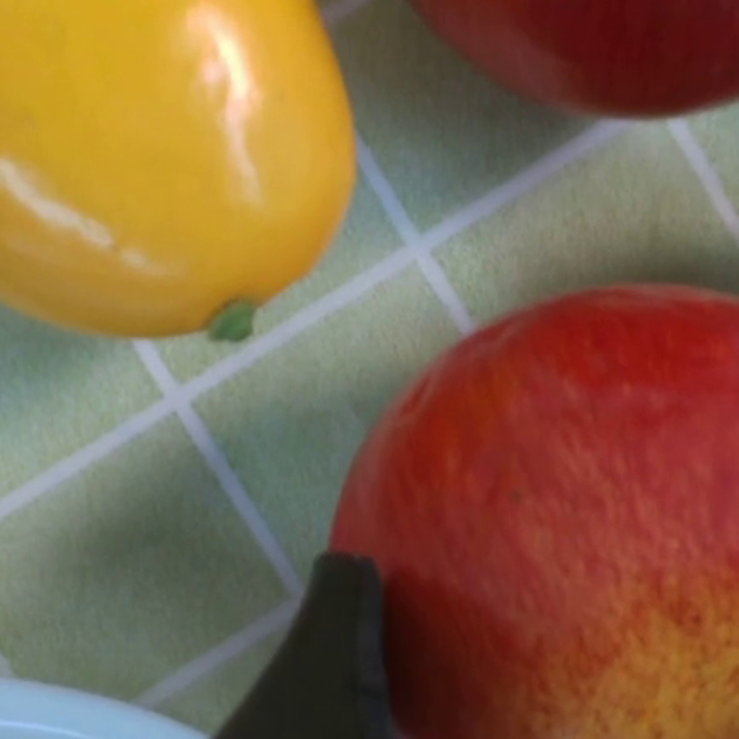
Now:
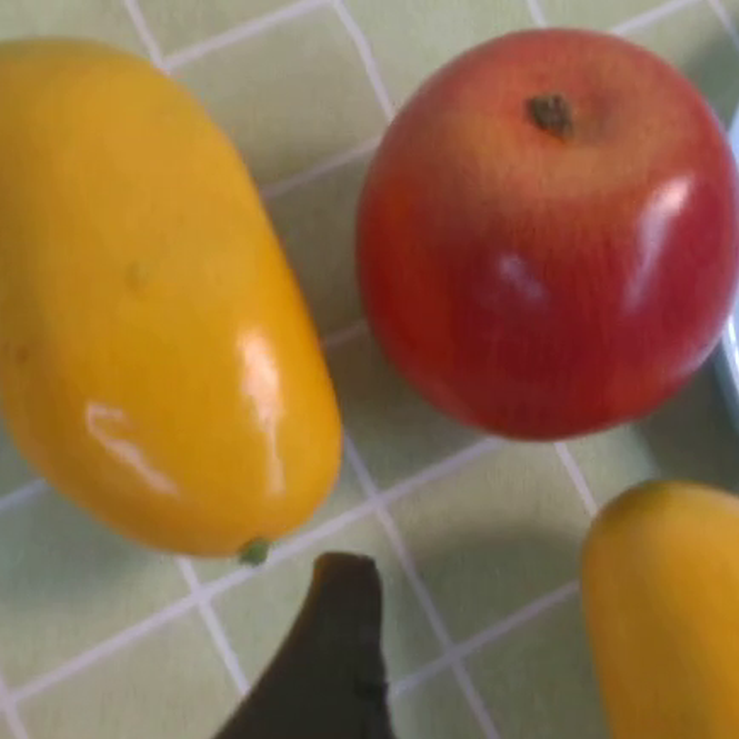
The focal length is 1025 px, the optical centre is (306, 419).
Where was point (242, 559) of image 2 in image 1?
[217, 334]
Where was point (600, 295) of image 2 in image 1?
out of view
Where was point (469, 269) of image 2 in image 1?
out of view
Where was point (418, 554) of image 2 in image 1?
[482, 314]
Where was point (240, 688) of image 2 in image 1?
[245, 519]
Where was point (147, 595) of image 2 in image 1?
[102, 401]
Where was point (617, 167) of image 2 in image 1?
out of view
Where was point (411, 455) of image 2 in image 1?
[465, 172]
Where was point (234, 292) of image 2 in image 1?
out of view
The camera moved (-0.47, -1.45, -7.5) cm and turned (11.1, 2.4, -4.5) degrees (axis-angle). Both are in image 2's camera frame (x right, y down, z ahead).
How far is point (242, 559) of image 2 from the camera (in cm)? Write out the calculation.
Same point in image 1: (217, 334)
Lens distortion: small
Without the rotation = (217, 334) rotated by (-11.1, -2.4, 4.5) degrees = (172, 525)
Disparity in x = 172 − 242 = -70 px
Pixels from centre = 172 − 306 = -134 px
Depth = (focal length × move right − pixels from centre × move ahead) ÷ disparity = (1025 × (-0.47) − (-134) × (-7.5)) ÷ (-70) = (-481.75 − 1005) ÷ (-70) = -1486.75 ÷ (-70) = 21.2 cm
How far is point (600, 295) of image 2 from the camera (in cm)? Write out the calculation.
Same point in image 1: out of view, so can't triangulate
Depth ≈ 19.2 cm
